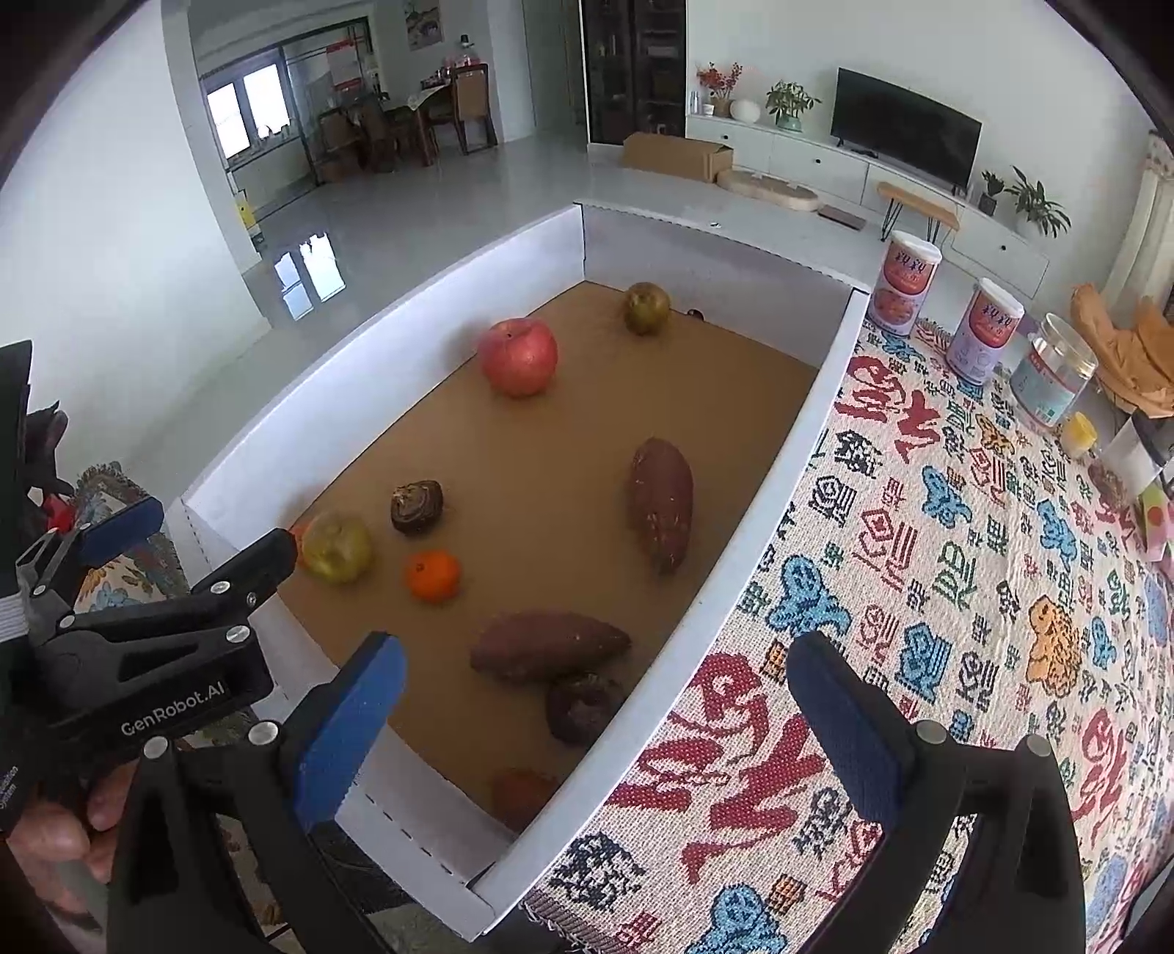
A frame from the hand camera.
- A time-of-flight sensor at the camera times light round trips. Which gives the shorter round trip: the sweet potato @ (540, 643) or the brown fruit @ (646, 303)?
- the sweet potato
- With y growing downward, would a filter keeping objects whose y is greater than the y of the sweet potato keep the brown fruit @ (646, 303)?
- no
